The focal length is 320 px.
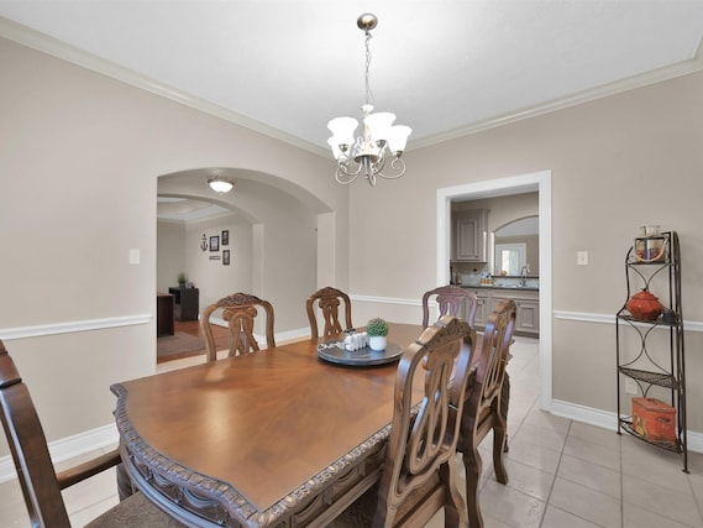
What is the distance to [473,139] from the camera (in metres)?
3.34

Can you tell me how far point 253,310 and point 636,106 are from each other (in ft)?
10.6

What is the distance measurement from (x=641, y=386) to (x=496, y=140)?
7.77 feet

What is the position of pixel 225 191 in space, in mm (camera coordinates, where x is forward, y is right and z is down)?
(4294, -1735, -997)

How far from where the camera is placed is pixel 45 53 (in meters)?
1.97

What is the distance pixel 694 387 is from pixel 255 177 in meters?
4.03

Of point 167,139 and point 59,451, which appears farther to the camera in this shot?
point 167,139

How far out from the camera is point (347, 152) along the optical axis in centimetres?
198

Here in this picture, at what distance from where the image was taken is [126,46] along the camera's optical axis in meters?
2.04

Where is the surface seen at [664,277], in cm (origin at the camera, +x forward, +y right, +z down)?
(245, 228, 10)

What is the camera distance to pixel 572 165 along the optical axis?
2809 mm

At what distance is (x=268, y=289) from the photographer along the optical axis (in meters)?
5.41

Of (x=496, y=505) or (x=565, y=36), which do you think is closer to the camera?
(x=496, y=505)

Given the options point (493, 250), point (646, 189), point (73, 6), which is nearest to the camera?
point (73, 6)

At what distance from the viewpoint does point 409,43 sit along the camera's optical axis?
2.07 m

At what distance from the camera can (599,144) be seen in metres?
2.70

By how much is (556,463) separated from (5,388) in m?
2.75

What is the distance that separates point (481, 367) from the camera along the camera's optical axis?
4.58 feet

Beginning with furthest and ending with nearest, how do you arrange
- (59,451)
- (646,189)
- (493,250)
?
1. (493,250)
2. (646,189)
3. (59,451)

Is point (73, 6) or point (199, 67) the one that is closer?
point (73, 6)

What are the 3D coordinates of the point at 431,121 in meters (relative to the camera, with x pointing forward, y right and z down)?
(3.21, 0.79, -1.41)

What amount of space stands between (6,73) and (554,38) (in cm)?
339

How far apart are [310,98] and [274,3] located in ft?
3.25
